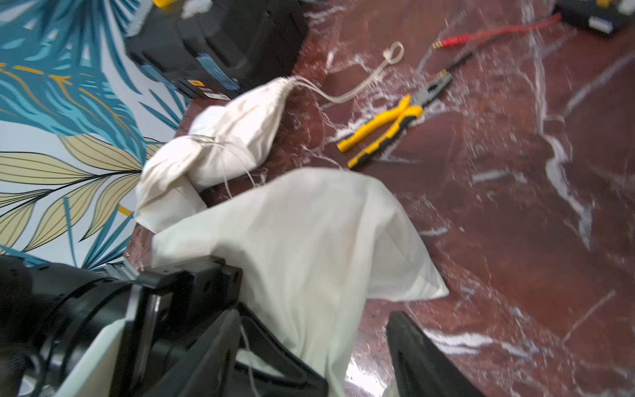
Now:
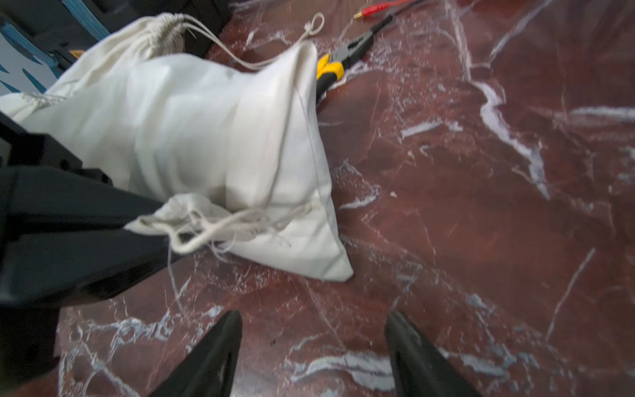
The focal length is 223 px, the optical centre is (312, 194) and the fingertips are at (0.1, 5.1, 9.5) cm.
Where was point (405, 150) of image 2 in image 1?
[474, 193]
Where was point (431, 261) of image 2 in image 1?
[487, 282]
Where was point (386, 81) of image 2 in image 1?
[462, 125]
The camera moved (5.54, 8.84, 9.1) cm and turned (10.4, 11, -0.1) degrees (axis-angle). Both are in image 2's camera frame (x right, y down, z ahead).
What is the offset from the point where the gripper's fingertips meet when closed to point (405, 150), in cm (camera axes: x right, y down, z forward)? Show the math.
Same point in image 1: (474, 193)
Lens distortion: small
With the camera's turn undone = (474, 193) rotated by (-10.4, -11, 0.1) degrees = (418, 232)
Shift in y = 232 - 150 = 82 px
Pixels from centre = 232 - 194 = 38 px
Depth = (focal length * move down - pixels from centre * move ahead) / shift = (223 * 8.84 - 38 * 9.1) / 82 = (1971.32 - 345.8) / 82 = 1625.52 / 82 = 19.8 cm
Right of the camera: about 8.3 cm
Down from the camera: about -3.7 cm
Offset = (right, down, depth) - fingertips = (8.3, -3.7, 19.8) - (0.1, 5.1, 9.5) = (8.2, -8.8, 10.3) cm
Between the fingers? no
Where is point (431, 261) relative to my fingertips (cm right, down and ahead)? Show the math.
Same point in image 1: (487, 282)
Lens distortion: small, but non-square pixels can throw off triangulation
Estimated depth: about 16.0 cm
Right of the camera: about 8.6 cm
Down from the camera: about 4.5 cm
Offset = (right, down, depth) - fingertips = (8.6, 4.5, 16.0) - (0.1, 5.1, 9.5) = (8.5, -0.6, 6.5) cm
Between the fingers? no
